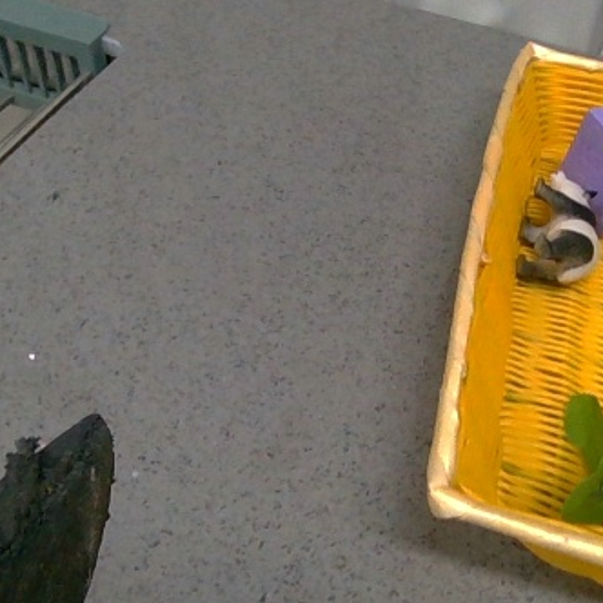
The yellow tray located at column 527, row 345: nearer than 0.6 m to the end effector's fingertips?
Yes.
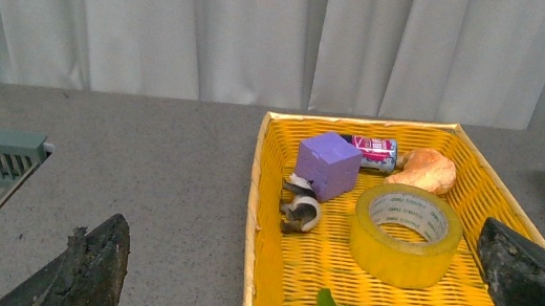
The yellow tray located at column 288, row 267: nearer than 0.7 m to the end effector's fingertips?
Yes.
